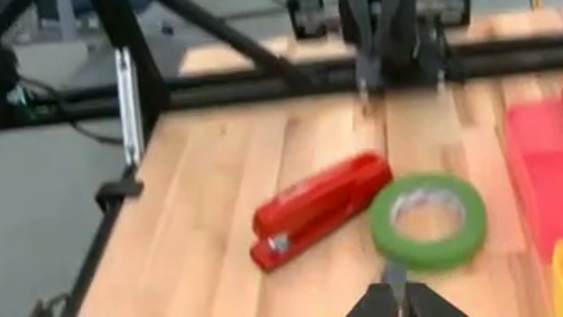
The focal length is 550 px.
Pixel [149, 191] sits 71.9 cm from the camera.
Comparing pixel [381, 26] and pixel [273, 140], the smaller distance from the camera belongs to pixel [381, 26].
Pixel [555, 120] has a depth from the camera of 61.0 cm.
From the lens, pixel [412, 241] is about 52.8 cm away.
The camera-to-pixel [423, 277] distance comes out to 52.2 cm.
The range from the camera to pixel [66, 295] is 60.8 cm.
